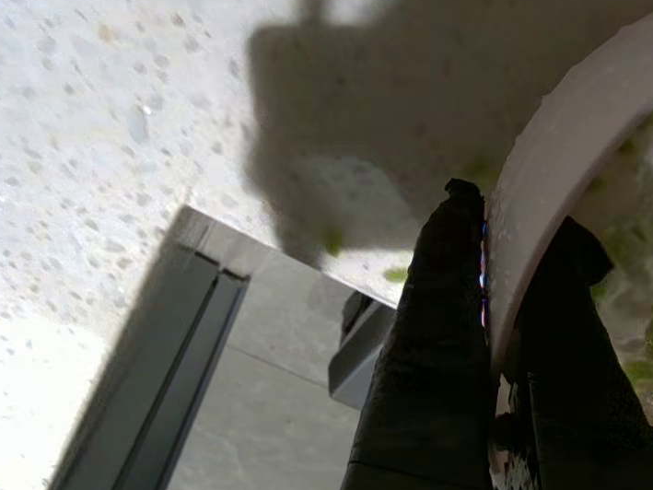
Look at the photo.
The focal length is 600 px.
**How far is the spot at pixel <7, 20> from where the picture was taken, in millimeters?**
about 131 mm

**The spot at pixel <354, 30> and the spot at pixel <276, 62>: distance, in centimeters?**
about 2 cm

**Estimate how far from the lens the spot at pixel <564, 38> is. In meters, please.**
about 0.12 m

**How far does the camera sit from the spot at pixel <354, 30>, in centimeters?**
about 12 cm

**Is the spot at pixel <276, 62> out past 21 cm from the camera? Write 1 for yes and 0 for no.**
0

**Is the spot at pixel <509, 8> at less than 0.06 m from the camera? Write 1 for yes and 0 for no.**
0

